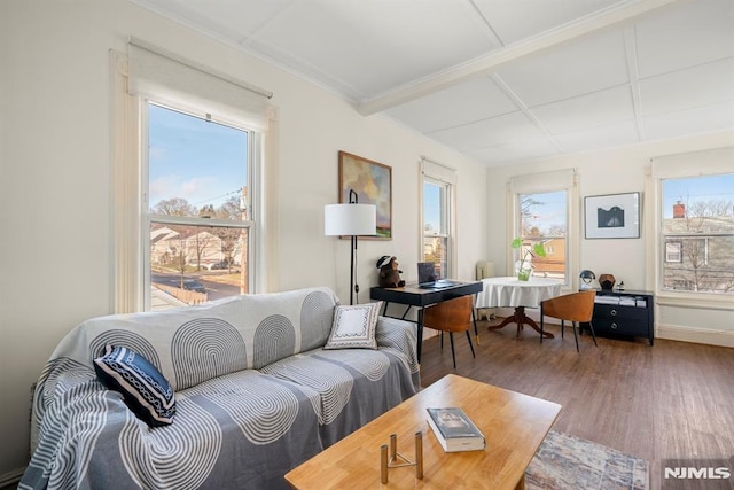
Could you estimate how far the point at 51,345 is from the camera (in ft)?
5.82

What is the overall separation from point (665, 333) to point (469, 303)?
124 inches

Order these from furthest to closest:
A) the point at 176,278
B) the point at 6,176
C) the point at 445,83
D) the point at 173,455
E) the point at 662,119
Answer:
the point at 662,119 → the point at 445,83 → the point at 176,278 → the point at 6,176 → the point at 173,455

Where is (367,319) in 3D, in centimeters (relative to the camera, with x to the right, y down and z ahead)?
(0, 56, 255)

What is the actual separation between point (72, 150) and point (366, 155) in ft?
7.93

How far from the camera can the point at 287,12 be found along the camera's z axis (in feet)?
7.01

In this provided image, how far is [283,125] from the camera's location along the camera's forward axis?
2824mm

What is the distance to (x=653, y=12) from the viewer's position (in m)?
1.93

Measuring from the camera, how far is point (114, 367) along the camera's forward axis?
4.66ft

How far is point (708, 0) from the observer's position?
199 cm

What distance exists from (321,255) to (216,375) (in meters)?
1.42

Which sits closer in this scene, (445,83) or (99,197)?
(99,197)

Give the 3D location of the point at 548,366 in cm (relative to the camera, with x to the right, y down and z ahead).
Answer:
(181, 121, 338)

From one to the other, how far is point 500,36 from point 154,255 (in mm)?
2736

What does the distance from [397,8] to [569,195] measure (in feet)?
14.1

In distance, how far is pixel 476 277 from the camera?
5.61m

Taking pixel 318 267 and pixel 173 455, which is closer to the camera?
pixel 173 455

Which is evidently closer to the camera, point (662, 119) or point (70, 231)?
point (70, 231)

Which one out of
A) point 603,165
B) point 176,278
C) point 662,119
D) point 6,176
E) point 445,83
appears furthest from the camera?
point 603,165

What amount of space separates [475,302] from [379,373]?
2811mm

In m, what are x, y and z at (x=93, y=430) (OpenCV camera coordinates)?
(-0.90, 0.61, 1.12)

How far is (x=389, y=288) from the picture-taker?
353cm

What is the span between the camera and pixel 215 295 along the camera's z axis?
250 centimetres
